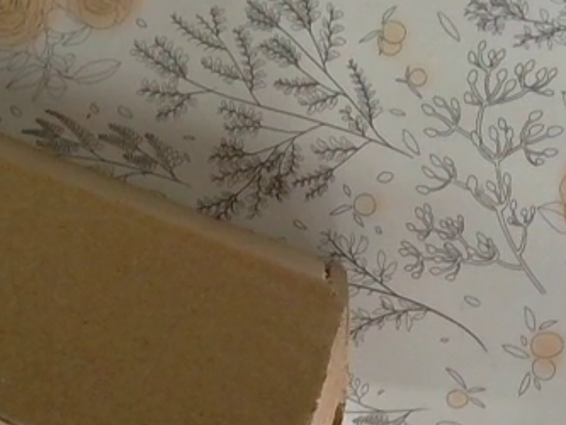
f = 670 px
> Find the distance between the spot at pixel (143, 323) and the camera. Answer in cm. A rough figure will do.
It's roughly 9 cm from the lens.
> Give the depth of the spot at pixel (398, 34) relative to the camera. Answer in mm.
The depth is 267 mm.
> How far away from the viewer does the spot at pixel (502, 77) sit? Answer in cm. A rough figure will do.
Maybe 26 cm.
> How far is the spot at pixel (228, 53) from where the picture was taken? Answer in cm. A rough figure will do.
Estimated at 27 cm.
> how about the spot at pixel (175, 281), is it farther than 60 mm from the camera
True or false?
True
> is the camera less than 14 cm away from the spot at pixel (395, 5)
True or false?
False
